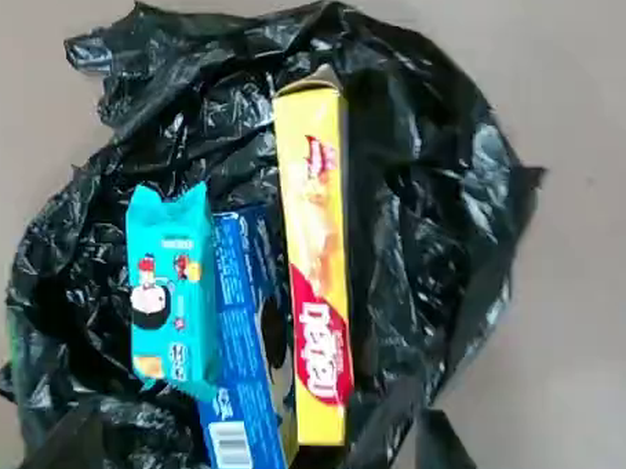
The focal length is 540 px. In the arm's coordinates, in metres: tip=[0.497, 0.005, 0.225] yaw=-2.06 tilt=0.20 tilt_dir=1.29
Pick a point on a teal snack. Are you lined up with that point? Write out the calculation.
Teal snack: pixel (170, 235)
Where the gripper would land: (329, 296)
Error right in the picture ≈ -0.091 m
Error up in the picture ≈ 0.030 m
Picture right, in the arm's axes = (cos(yaw), sin(yaw)) = (cos(-2.06), sin(-2.06)) = (-0.470, -0.883)
Picture up, in the arm's axes = (-sin(yaw), cos(yaw)) = (0.883, -0.470)
Move = error right * picture right + error up * picture up = -0.091 * (-0.470, -0.883) + 0.030 * (0.883, -0.470) = (0.069, 0.066) m
Goal = tip + move = (0.497, 0.005) + (0.069, 0.066) = (0.566, 0.071) m
Distance to move = sqrt(0.069^2 + 0.066^2) = 0.095 m
Lined up (within 0.02 m)? 0.095 >= 0.02, so no
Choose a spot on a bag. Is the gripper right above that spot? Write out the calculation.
Bag: pixel (440, 191)
Where the gripper would land: (329, 296)
Error right in the picture ≈ 0.057 m
Error up in the picture ≈ 0.054 m
Picture right, in the arm's axes = (cos(yaw), sin(yaw)) = (cos(-2.06), sin(-2.06)) = (-0.470, -0.883)
Picture up, in the arm's axes = (-sin(yaw), cos(yaw)) = (0.883, -0.470)
Move = error right * picture right + error up * picture up = 0.057 * (-0.470, -0.883) + 0.054 * (0.883, -0.470) = (0.021, -0.076) m
Goal = tip + move = (0.497, 0.005) + (0.021, -0.076) = (0.518, -0.071) m
Distance to move = sqrt(0.021^2 + (-0.076)^2) = 0.079 m
Lined up (within 0.02 m)? 0.079 >= 0.02, so no
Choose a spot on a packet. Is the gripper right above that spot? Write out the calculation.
Packet: pixel (308, 108)
Where the gripper would land: (329, 296)
Error right in the picture ≈ -0.011 m
Error up in the picture ≈ 0.098 m
Picture right, in the arm's axes = (cos(yaw), sin(yaw)) = (cos(-2.06), sin(-2.06)) = (-0.470, -0.883)
Picture up, in the arm's axes = (-sin(yaw), cos(yaw)) = (0.883, -0.470)
Move = error right * picture right + error up * picture up = -0.011 * (-0.470, -0.883) + 0.098 * (0.883, -0.470) = (0.092, -0.036) m
Goal = tip + move = (0.497, 0.005) + (0.092, -0.036) = (0.589, -0.031) m
Distance to move = sqrt(0.092^2 + (-0.036)^2) = 0.099 m
Lined up (within 0.02 m)? 0.099 >= 0.02, so no
